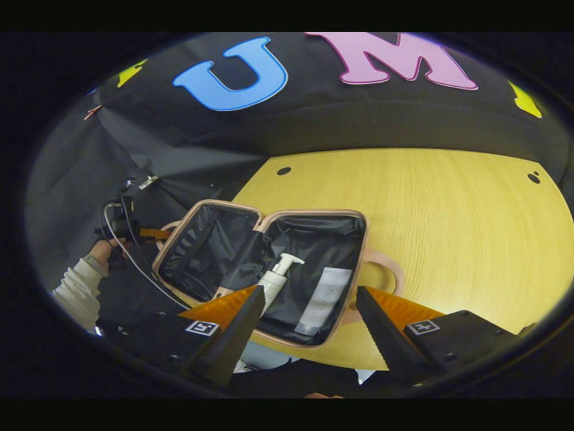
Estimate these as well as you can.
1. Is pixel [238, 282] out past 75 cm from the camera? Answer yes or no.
No.
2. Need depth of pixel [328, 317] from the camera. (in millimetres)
Around 241 mm.
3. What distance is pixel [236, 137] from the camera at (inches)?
Around 22.8 in.
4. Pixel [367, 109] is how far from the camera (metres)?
Around 0.399 m.
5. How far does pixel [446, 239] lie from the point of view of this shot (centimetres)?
Around 26.7 cm.
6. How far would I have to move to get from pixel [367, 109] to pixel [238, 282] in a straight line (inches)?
Around 23.7 in.
